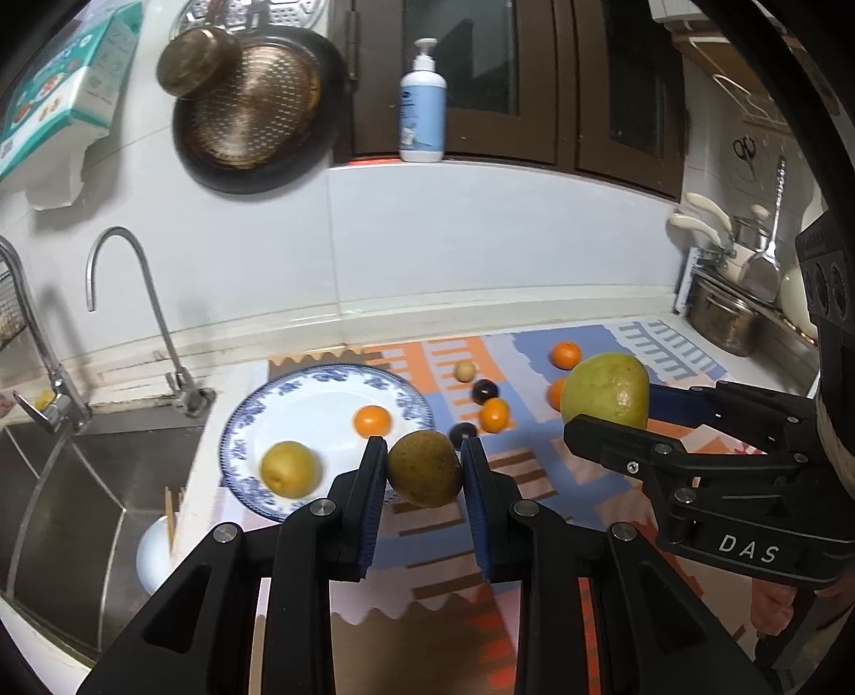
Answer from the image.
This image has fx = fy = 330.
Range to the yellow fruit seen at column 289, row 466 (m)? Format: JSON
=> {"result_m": 0.233}
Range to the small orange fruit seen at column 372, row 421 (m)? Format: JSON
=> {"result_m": 0.299}
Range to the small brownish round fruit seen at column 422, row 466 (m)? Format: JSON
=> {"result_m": 0.103}
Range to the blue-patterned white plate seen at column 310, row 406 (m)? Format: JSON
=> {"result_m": 0.348}
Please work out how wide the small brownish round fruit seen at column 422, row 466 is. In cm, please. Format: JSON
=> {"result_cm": 2.5}
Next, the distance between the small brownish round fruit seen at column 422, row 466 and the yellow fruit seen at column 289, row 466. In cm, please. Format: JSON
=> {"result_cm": 17.3}
